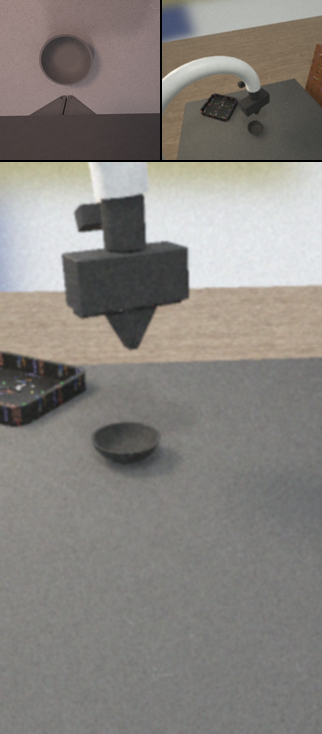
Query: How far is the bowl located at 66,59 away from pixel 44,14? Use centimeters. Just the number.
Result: 7.3
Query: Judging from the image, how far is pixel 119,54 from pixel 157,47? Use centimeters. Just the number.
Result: 6.4
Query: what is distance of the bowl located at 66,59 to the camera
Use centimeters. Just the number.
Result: 24.4
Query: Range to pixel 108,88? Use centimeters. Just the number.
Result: 27.4
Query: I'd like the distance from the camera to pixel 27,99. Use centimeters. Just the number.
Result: 27.8
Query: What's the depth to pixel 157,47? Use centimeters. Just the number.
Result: 24.3
